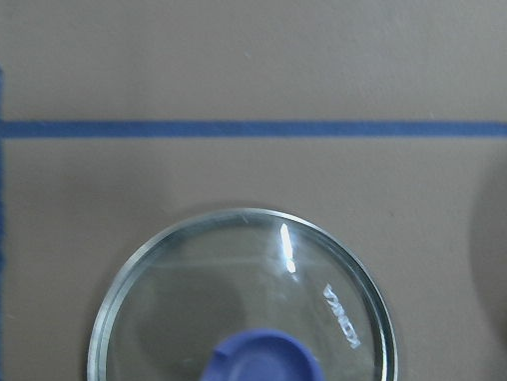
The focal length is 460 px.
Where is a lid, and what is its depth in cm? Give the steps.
Pixel: (221, 275)
Edges: (95, 324), (390, 324)
Size in the image = 390 - 95 = 295 px
Actual size ≈ 17.1 cm
Depth = focal length · actual size / size in the image = 460 · 17.1 / 295 = 26.7 cm
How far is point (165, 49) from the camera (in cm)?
27.0
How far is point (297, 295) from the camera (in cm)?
27.2
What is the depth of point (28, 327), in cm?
25.6
